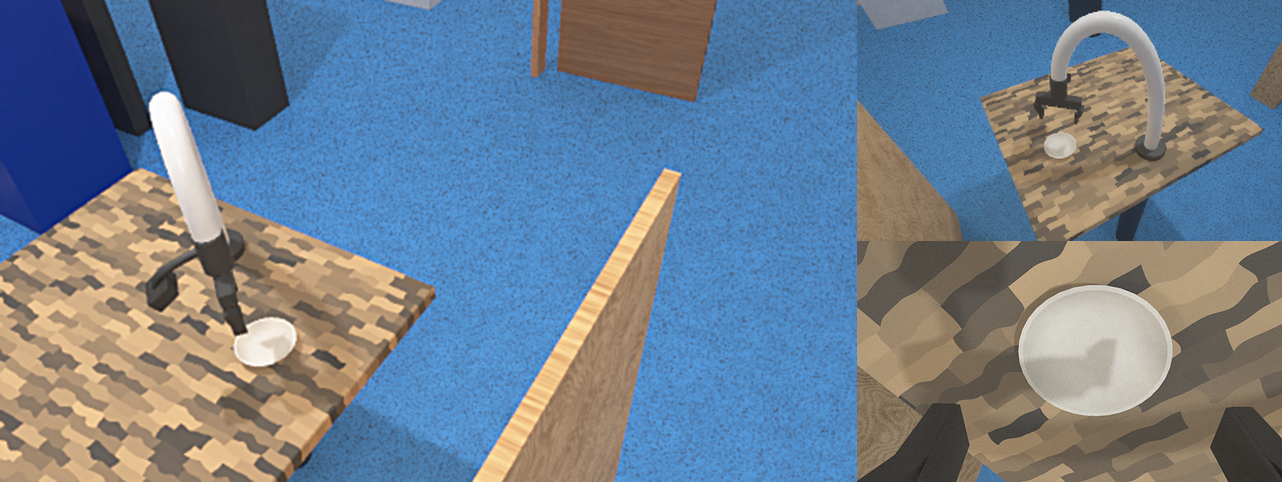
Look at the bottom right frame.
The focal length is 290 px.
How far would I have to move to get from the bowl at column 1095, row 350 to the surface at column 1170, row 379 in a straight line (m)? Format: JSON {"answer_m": 0.062}
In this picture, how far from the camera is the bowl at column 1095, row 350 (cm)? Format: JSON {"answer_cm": 20.2}
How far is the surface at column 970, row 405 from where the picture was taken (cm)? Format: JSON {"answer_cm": 24.5}
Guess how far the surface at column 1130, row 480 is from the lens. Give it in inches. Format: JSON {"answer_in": 11.2}
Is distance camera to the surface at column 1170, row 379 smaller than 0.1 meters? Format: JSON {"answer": false}
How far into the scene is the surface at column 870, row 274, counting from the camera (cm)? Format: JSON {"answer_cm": 18.8}
